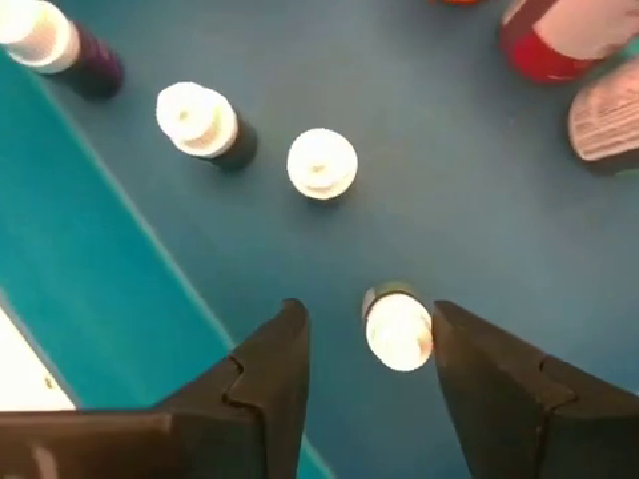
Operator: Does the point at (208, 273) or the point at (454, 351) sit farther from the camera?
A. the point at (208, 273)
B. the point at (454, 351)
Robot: A.
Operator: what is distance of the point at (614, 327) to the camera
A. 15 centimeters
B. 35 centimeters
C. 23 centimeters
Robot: A.
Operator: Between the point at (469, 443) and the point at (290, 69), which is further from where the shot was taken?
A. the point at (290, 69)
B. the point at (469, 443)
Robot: A.
